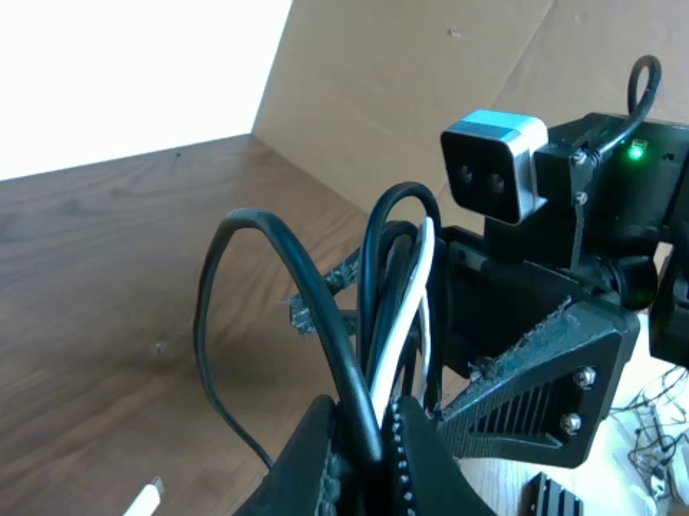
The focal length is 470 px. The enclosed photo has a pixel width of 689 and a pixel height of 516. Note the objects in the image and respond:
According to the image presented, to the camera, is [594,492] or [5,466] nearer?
[5,466]

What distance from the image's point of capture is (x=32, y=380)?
0.416 metres

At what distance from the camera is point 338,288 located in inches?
8.88

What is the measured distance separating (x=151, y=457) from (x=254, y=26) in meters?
0.700

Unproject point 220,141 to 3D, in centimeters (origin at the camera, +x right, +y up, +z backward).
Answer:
(-24.0, 22.7, -91.6)

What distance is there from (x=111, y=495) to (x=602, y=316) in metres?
0.384

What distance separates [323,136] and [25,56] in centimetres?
50.9

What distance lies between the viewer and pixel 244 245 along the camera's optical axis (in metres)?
0.694

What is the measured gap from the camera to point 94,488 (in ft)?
1.218

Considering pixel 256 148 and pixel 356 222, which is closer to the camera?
pixel 356 222

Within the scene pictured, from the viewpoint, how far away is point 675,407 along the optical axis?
251.6 centimetres

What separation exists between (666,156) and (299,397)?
0.421 meters

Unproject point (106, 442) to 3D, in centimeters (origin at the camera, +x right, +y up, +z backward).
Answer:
(-20.1, -15.6, -40.2)

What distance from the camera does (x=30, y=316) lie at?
46.4cm

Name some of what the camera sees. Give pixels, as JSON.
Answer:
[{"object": "white cord", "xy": [401, 323]}]

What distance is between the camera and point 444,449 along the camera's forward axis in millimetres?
71

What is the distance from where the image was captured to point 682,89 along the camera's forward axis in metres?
0.642

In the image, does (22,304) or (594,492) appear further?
(594,492)
